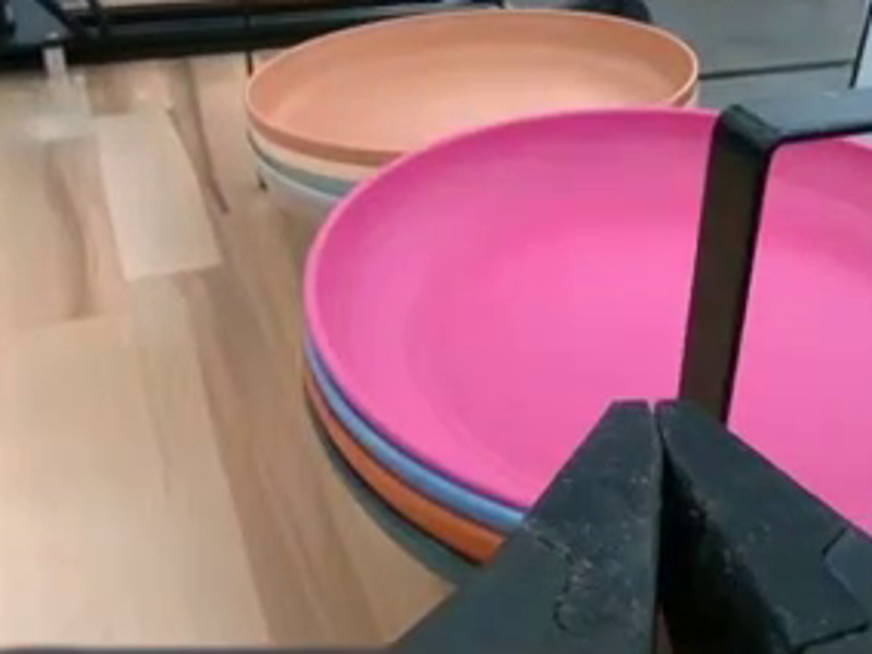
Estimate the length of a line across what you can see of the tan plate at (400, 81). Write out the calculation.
Real span ≈ 18.5 cm
Opposite edges: (253, 119), (671, 34)
Span in the image = √((671 - 253)² + (119 - 34)²) = 427 px
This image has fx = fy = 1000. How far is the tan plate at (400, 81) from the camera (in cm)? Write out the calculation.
Distance from the camera = focal length × real span / span in the image = 1000 × 18.5 / 427 = 43.3 cm
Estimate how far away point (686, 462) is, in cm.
8.9
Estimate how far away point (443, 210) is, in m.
0.300
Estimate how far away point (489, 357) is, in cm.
25.8
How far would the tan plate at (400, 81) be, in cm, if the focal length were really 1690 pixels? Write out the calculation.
Distance from the camera = focal length × real span / span in the image = 1690 × 18.5 / 427 = 73.2 cm
